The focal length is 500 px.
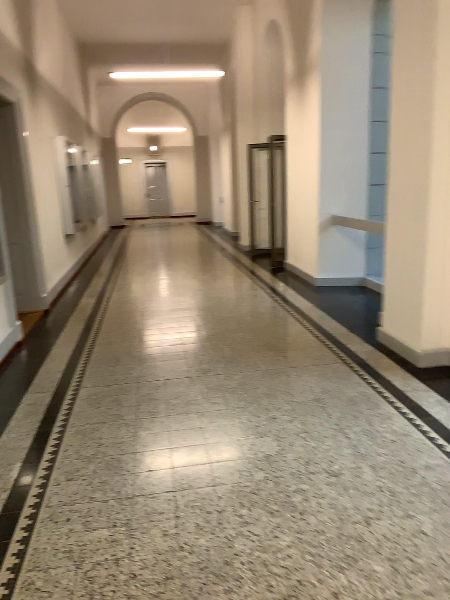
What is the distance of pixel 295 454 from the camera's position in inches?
105

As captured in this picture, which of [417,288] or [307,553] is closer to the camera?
[307,553]

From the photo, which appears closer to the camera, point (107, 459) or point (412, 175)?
point (107, 459)

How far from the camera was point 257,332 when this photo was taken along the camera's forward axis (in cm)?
481

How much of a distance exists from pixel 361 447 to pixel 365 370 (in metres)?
1.16

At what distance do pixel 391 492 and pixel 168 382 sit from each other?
72.6 inches

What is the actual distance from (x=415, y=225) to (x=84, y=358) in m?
2.89

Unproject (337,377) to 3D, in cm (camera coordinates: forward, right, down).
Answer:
(368, 82, 58)

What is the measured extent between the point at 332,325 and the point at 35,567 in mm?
3561

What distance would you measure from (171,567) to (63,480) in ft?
2.79

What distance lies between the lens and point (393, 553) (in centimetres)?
196

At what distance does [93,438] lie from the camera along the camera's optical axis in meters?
2.92

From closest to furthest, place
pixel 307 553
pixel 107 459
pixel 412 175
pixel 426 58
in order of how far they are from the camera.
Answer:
pixel 307 553 → pixel 107 459 → pixel 426 58 → pixel 412 175

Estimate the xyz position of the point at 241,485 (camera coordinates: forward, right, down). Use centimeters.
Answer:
(243, 8, 91)

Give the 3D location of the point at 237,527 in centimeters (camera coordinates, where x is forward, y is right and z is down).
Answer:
(214, 5, 98)

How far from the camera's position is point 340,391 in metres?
3.44

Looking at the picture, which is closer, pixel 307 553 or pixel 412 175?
pixel 307 553

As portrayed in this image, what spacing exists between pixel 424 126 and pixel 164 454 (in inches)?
114

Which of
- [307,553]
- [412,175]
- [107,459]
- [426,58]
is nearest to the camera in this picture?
[307,553]

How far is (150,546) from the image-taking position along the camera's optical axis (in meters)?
2.06

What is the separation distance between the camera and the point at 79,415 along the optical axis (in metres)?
3.22

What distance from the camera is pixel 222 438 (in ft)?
9.44

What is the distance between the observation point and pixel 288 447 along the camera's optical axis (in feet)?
9.01
